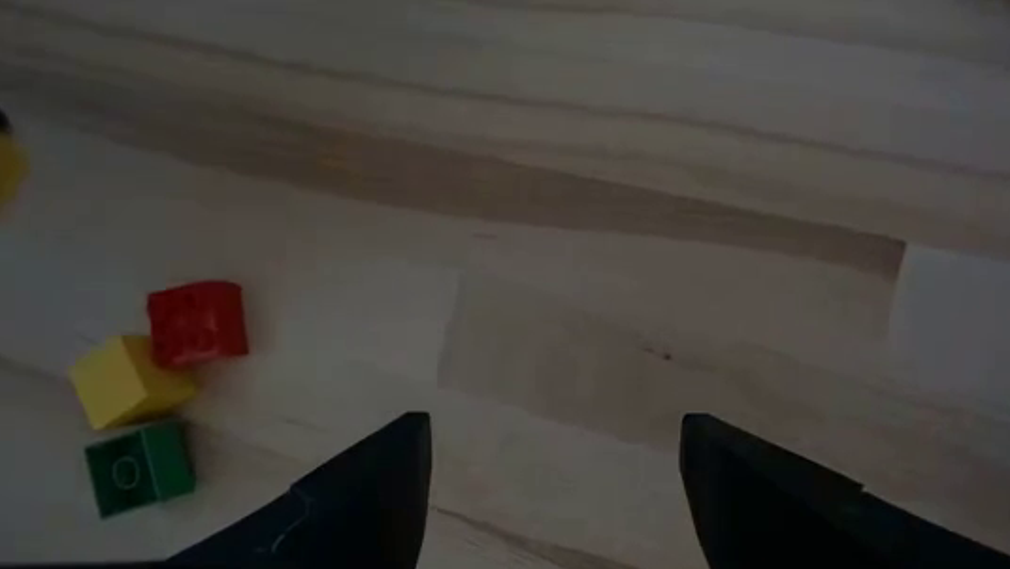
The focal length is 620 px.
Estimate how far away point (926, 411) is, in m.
0.205
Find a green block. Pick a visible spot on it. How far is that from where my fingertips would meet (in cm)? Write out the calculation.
Where the fingertips would meet: at (563, 435), depth ≈ 10.9 cm
Green block: at (140, 468), depth ≈ 25.0 cm
Ahead = object depth − fingertip depth = 25.0 − 10.9 = 14.1 cm
Right of the fingertips ≈ -16.0 cm
Down from the fingertips ≈ 3.8 cm
Straight-line distance = √(ahead² + right² + down²) = √(14.1² + (-16.0)² + 3.8²) = 21.7 cm
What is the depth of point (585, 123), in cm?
23.3
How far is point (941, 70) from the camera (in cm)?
20.5
